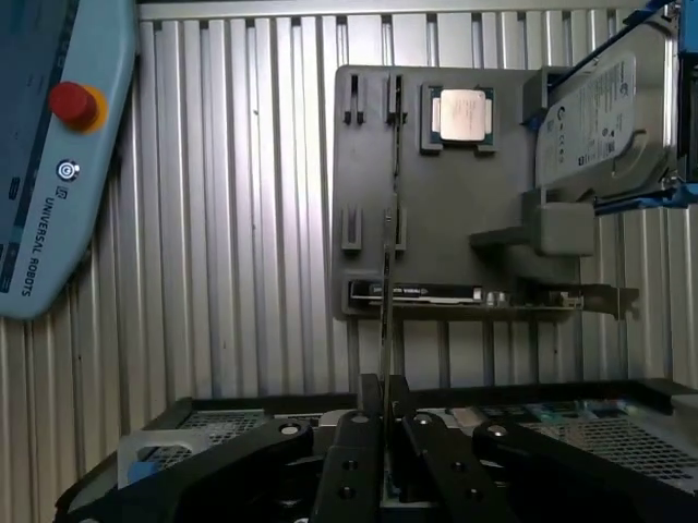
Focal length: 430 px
From the camera's viewpoint, the farther of the surface at (529, 51) and the surface at (675, 454) is the surface at (529, 51).
The surface at (659, 287) lies at a distance from the surface at (675, 454) of about 16.7 cm.
The surface at (411, 36) and the surface at (346, 222) sit about 17.6 cm from each other.
Along the camera's viewing axis, the surface at (411, 36) is 37.2 cm out.
From the lens, the surface at (659, 287) is about 37.6 cm away.
The range from the camera to the surface at (496, 101) is 36.4 cm.
The surface at (346, 222) has a depth from the camera of 35.3 cm.
